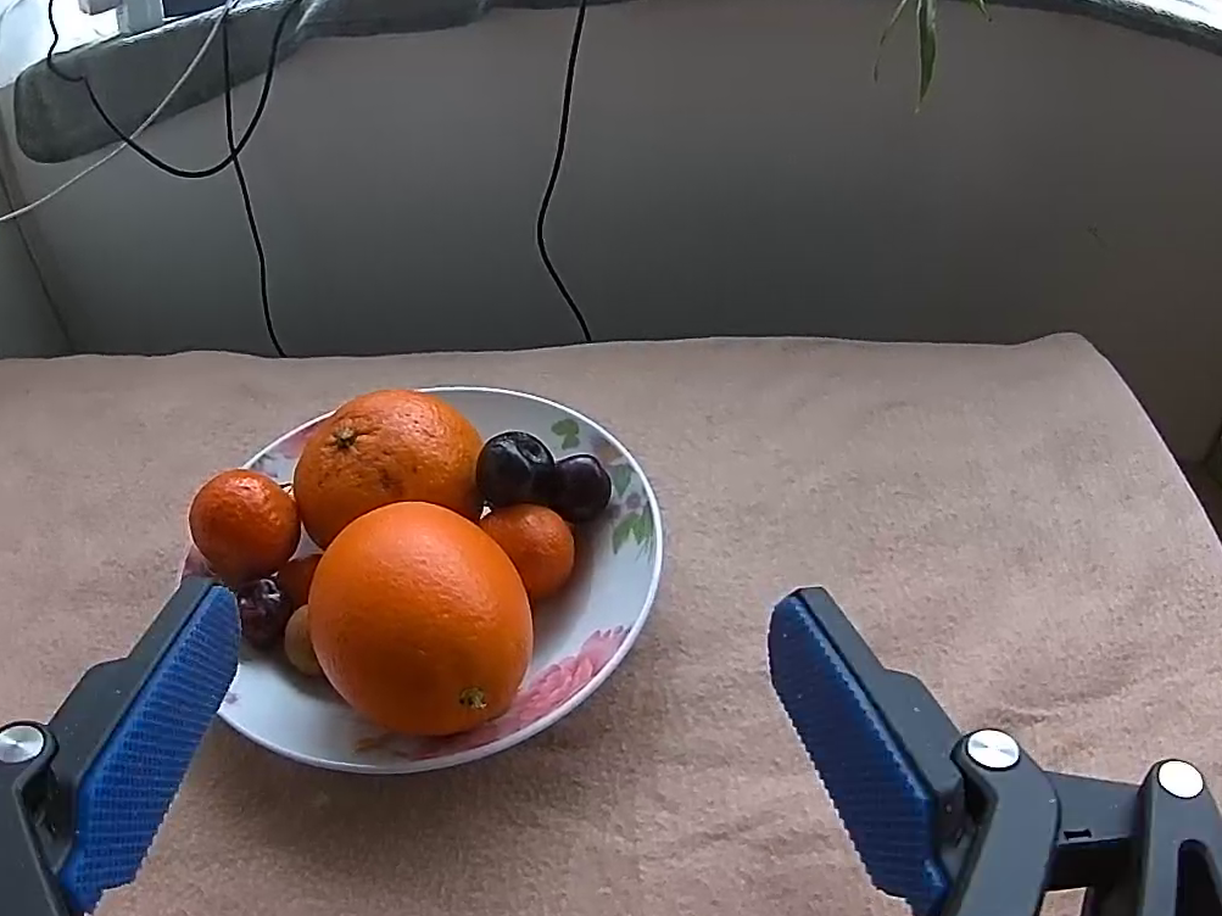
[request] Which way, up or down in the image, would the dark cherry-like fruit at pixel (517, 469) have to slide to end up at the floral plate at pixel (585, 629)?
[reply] down
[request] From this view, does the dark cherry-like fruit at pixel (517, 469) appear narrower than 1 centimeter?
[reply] nope
